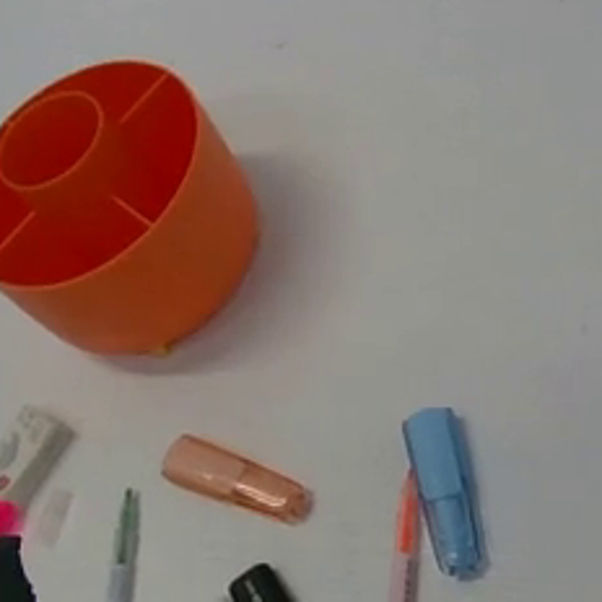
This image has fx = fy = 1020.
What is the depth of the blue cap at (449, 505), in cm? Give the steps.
Actual size ~ 8.5 cm
Edges: (428, 408), (465, 578)
Apparent size = sqrt((465 - 428)**2 + (578 - 408)**2) = 174 px
Depth = focal length * actual size / apparent size = 1020 * 8.5 / 174 = 49.8 cm
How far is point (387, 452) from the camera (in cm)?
50.9
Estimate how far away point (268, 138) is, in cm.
62.7
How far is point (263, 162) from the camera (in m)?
0.621
